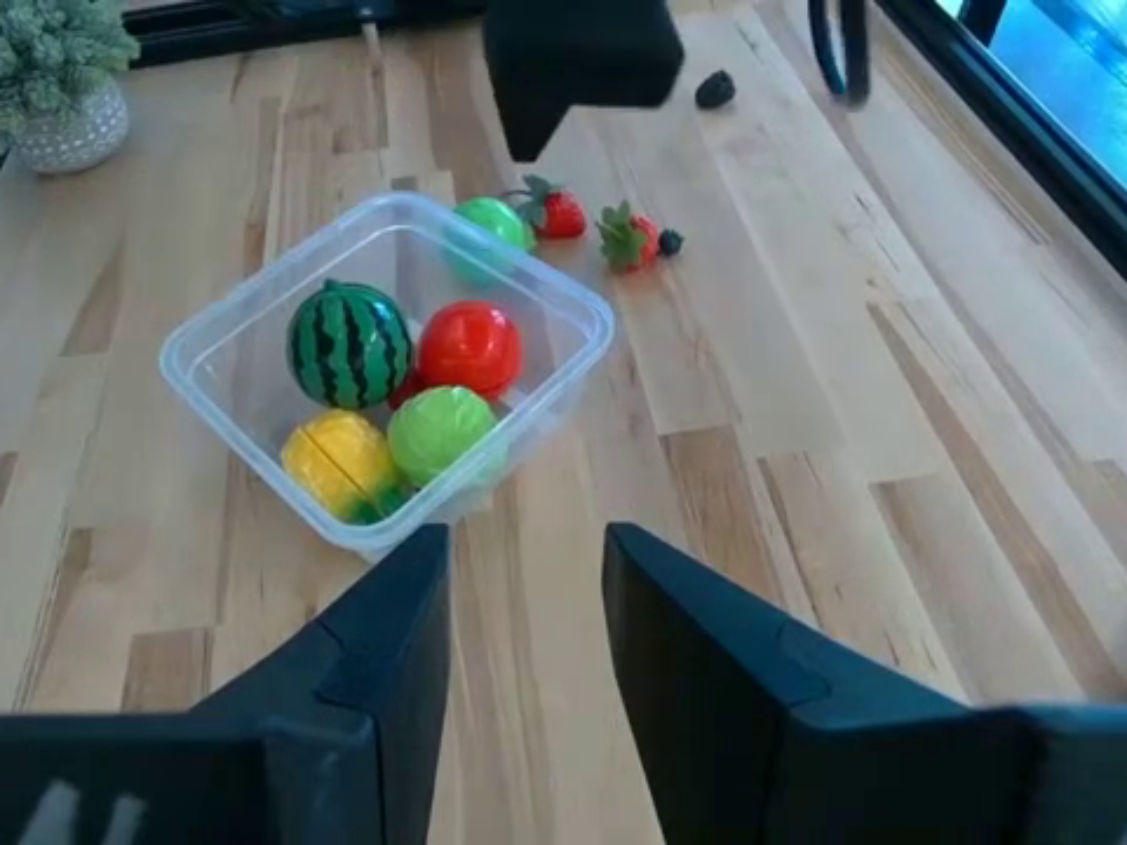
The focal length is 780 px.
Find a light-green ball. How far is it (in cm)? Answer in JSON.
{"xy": [442, 421], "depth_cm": 35.6}
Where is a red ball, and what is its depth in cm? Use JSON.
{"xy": [468, 348], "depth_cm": 38.6}
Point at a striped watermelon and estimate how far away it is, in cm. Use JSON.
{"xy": [348, 332], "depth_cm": 37.5}
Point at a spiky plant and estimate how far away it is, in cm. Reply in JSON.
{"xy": [5, 62], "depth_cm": 52.3}
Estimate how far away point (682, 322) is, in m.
0.447
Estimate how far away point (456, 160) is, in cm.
57.3
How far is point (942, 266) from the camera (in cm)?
45.4
